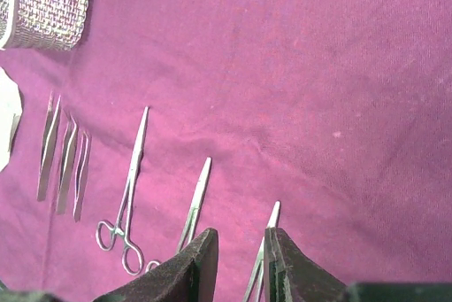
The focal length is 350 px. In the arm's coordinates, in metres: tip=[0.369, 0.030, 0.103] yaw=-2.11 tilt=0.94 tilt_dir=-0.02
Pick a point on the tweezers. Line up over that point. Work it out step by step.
Tweezers: pixel (52, 115)
Where the gripper would land: (318, 210)
Gap right in the image ~ -0.307 m
Gap up in the image ~ 0.079 m
Image right, in the arm's axes = (cos(yaw), sin(yaw)) = (cos(-2.11), sin(-2.11)) = (-0.513, -0.858)
Image up, in the arm's axes = (-sin(yaw), cos(yaw)) = (0.858, -0.513)
Move = gap right * image right + gap up * image up = -0.307 * (-0.513, -0.858) + 0.079 * (0.858, -0.513) = (0.225, 0.223) m
New position = tip + move = (0.369, 0.030) + (0.225, 0.223) = (0.594, 0.253) m
Distance to move = sqrt(0.225**2 + 0.223**2) = 0.317 m
Lined up before moving (within 0.02 m)? 0.317 >= 0.02, so no
